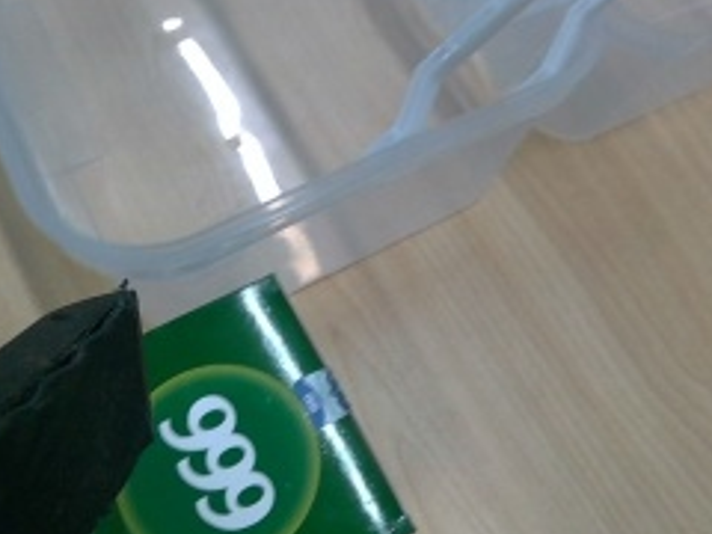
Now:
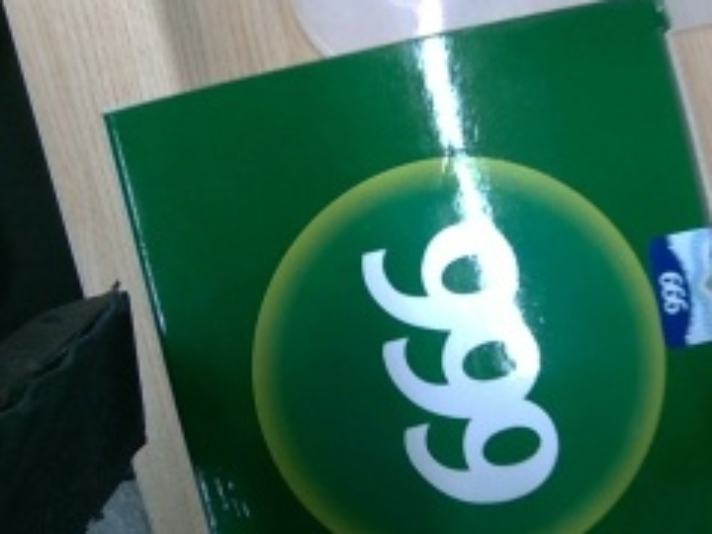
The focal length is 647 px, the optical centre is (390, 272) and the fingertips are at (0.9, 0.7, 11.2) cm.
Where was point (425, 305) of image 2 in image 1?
[193, 439]
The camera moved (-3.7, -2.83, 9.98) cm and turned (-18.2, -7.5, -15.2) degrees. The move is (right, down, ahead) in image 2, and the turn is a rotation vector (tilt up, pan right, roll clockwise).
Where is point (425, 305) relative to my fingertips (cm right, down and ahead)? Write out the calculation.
In image 1: (193, 439)
Lens distortion: small
Without the rotation = (193, 439) rotated by (18.2, 7.5, 15.2) degrees = (277, 187)
Parallax in x = 277 − 425 = -148 px
Pixels from centre = 277 − 390 = -113 px
Depth = (focal length × move right − pixels from centre × move ahead) ÷ parallax = (647 × (-3.7) − (-113) × 9.98) ÷ (-148) = (-2393.9 − (-1127.74)) ÷ (-148) = -1266.16 ÷ (-148) = 8.6 cm
Right of the camera = (x − centre x) × depth ÷ focal length = (425 − 390) × 8.6 ÷ 647 = 0.5 cm
Down from the camera = (y − centre y) × depth ÷ focal length = (305 − 272) × 8.6 ÷ 647 = 0.4 cm
From the fingertips = (right, down, depth) − fingertips = (0.5, 0.4, 8.6) − (0.9, 0.7, 11.2) = (-0.4, -0.3, -2.6) cm
Between the fingers? maybe
